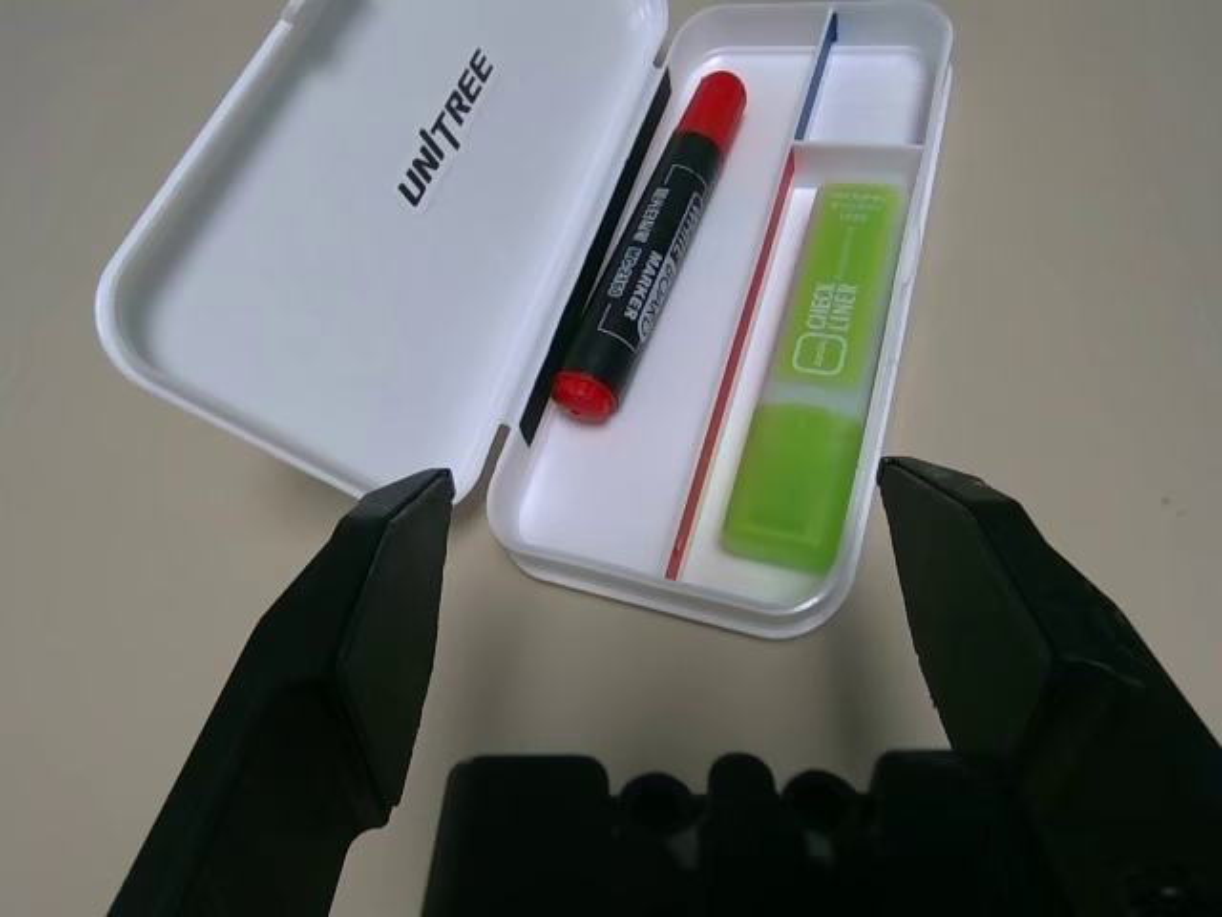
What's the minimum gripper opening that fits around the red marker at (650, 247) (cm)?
1.7
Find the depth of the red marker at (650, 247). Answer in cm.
20.6
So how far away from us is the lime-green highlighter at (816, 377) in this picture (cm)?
18.1
